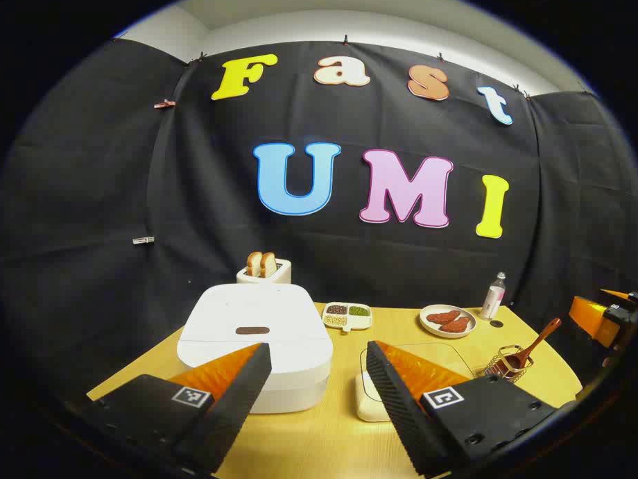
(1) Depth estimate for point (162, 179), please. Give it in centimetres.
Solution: 74.4
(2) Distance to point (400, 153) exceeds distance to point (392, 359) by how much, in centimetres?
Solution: 60.7
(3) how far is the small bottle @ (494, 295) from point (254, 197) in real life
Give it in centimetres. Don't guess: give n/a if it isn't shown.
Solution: 95.2
